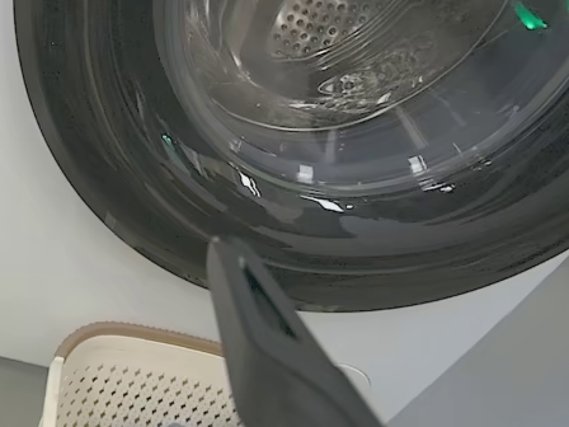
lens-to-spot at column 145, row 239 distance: 18.1 inches
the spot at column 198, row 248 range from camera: 18.6 inches
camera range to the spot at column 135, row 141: 16.1 inches
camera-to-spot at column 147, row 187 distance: 17.0 inches
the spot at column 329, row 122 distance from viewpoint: 20.2 inches
